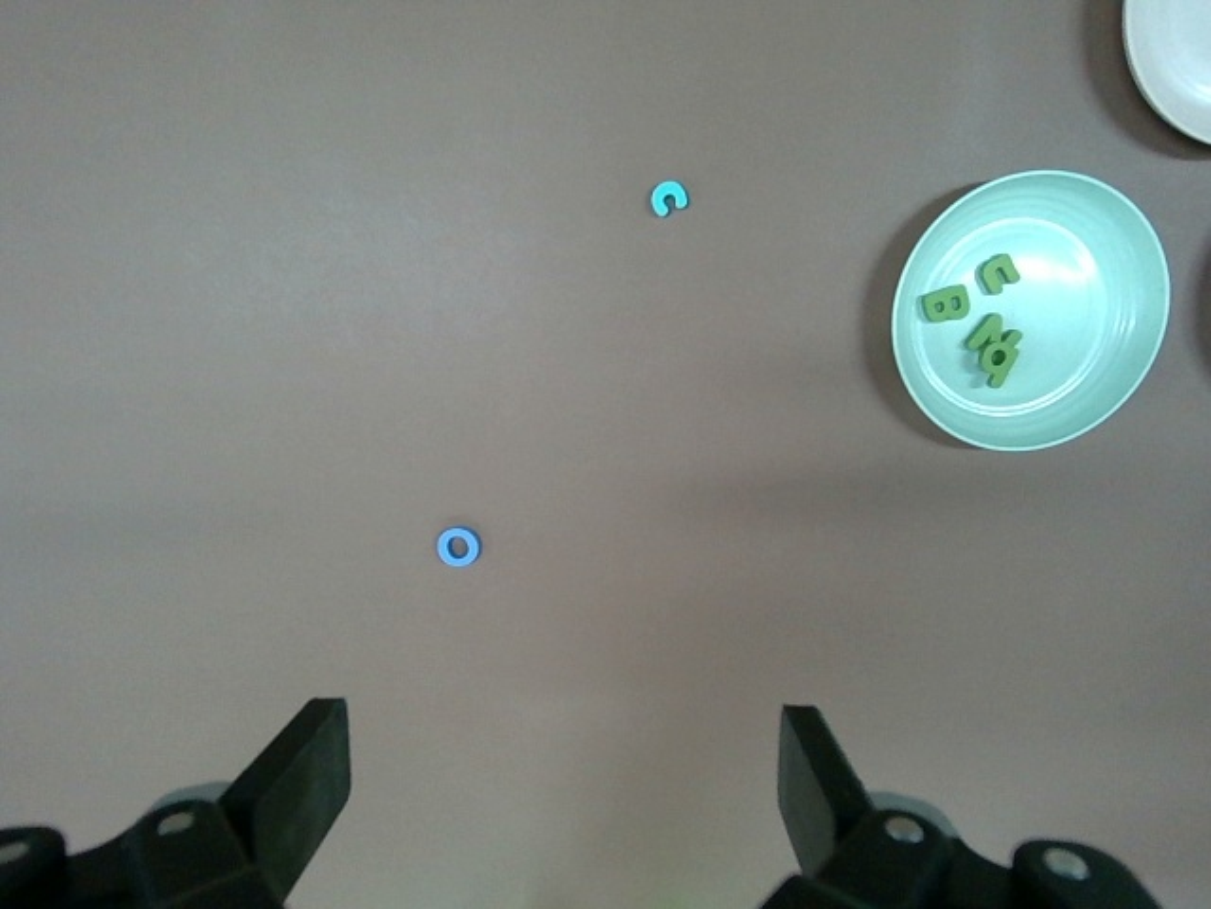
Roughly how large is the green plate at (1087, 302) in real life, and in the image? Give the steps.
True span ~ 19.9 cm
Edge pixels: (938, 217), (1123, 402)
Span in the image = sqrt((1123 - 938)**2 + (402 - 217)**2) = 262 px
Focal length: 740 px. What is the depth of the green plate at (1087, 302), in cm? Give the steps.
Depth = focal length * true span / span in the image = 740 * 19.9 / 262 = 56.2 cm
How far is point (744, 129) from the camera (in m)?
0.525
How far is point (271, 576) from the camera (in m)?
0.599
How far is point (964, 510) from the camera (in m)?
0.581
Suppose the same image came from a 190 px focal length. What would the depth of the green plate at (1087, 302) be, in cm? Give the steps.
Depth = focal length * true span / span in the image = 190 * 19.9 / 262 = 14.4 cm
